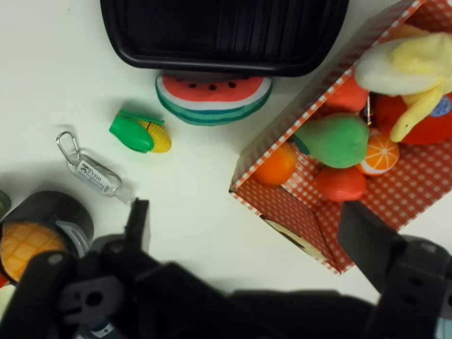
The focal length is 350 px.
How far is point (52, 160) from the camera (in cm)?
47.2
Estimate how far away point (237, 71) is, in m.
0.39
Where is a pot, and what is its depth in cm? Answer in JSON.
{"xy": [58, 205], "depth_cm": 45.1}
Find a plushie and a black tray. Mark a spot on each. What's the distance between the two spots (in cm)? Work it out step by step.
Plushie: at (27, 244), depth ≈ 41.6 cm
Black tray: at (222, 31), depth ≈ 39.6 cm
Gap in the image plane ≈ 33.4 cm
Depth gap = 41.6 - 39.6 = 2.0 cm
Distance = sqrt(gap in the image plane^2 + depth gap^2) = sqrt(33.4^2 + 2.0^2) = 33.5 cm
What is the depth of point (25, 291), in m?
0.09
